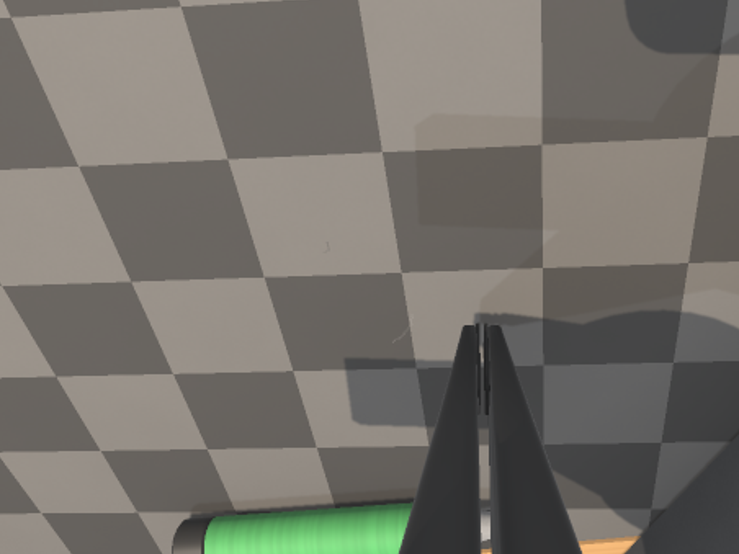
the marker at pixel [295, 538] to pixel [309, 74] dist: 0.136 meters
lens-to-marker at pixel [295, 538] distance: 0.208 meters
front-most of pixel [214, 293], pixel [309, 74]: pixel [309, 74]
